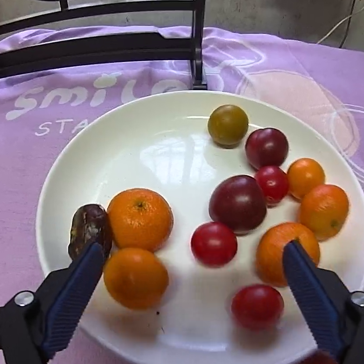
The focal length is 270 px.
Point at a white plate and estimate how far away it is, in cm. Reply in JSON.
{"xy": [125, 148], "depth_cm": 24.6}
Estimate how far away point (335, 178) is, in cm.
22.0
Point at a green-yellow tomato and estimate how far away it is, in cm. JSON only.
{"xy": [228, 125], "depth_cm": 24.3}
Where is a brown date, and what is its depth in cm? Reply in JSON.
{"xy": [89, 230], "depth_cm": 15.3}
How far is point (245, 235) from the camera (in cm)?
19.9
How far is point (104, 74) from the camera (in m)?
0.345
